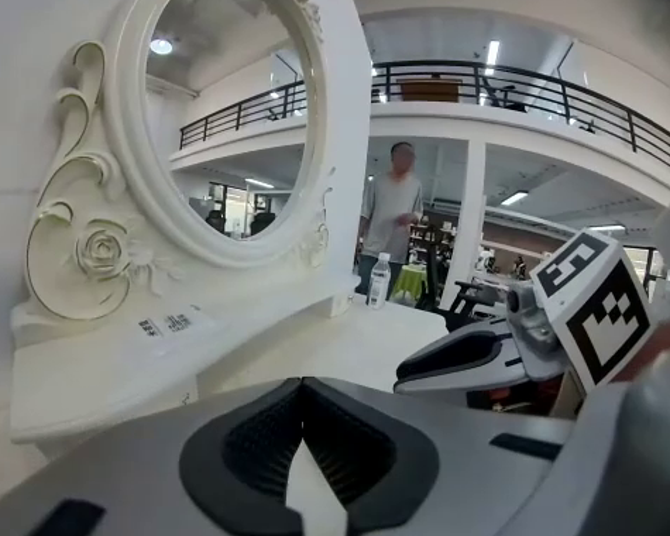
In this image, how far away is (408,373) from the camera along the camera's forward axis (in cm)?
19.5

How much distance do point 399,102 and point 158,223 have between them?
331.6 centimetres

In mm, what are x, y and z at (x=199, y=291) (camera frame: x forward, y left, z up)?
(285, 207, -35)

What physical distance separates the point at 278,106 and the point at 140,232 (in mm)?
4507

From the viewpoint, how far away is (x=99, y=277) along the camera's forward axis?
5.59 inches

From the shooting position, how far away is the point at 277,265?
467mm

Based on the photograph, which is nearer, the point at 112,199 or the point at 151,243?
the point at 112,199

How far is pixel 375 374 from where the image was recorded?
0.349 meters

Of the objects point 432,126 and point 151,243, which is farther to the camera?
point 432,126

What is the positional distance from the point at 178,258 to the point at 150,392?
0.617 ft

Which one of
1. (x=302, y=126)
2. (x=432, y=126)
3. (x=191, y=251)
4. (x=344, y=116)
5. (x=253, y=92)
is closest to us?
(x=191, y=251)

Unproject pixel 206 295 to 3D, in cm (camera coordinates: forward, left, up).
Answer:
(29.6, 20.2, -4.3)

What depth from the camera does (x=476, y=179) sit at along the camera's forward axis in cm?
236.0

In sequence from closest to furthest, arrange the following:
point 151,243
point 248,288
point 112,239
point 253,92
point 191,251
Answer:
1. point 112,239
2. point 151,243
3. point 191,251
4. point 248,288
5. point 253,92

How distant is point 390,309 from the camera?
69.4 cm

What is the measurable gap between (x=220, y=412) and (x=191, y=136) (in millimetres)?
6362

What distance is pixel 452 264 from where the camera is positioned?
259.9cm

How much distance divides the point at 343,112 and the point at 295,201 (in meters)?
0.409

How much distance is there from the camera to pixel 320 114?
1.697ft

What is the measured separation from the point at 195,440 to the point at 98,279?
0.235 metres

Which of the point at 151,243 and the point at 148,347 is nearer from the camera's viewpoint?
the point at 148,347

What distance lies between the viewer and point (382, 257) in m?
0.662

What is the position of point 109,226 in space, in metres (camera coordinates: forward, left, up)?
(0.146, 0.232, 0.048)
